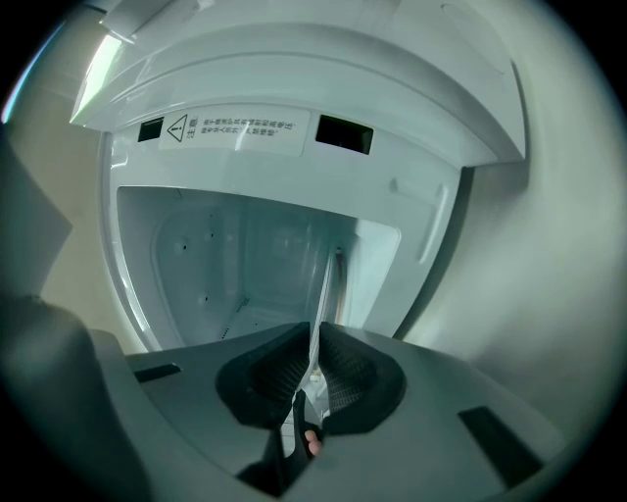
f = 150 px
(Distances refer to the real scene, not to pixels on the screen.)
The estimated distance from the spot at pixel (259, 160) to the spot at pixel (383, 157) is 49 mm.
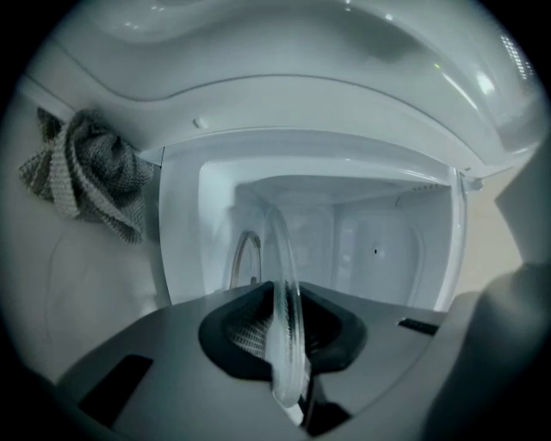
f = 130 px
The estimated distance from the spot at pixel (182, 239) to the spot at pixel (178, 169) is 35 mm.
